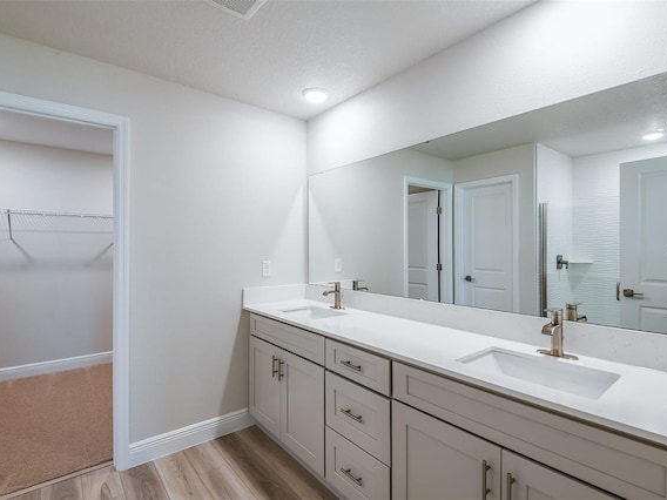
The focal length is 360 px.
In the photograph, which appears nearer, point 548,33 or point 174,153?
point 548,33

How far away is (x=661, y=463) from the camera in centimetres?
82

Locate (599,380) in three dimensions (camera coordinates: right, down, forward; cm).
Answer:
(93, 46, 123)

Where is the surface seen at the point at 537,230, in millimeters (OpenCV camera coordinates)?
(904, -86, 1572)

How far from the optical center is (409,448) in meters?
1.38

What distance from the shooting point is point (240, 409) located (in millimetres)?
2514

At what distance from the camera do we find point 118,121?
204 centimetres

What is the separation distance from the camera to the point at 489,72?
1.68 m

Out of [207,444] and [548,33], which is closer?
[548,33]

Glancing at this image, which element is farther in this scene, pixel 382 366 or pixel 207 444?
pixel 207 444

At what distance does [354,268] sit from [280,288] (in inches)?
24.0

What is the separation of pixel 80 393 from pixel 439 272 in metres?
3.17

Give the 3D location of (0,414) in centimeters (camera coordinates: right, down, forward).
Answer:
(-248, 123, 266)

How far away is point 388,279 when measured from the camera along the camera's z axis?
7.45 ft

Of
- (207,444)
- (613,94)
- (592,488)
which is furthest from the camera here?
(207,444)

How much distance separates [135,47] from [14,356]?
325 cm

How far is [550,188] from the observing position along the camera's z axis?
5.04ft

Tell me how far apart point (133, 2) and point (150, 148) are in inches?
31.8

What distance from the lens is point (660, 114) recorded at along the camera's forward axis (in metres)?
1.26

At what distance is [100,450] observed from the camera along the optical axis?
7.30 feet

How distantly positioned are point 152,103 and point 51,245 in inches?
92.7

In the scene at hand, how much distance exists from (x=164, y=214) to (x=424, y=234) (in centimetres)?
158

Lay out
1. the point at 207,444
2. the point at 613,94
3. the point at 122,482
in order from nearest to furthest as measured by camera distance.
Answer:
the point at 613,94 < the point at 122,482 < the point at 207,444
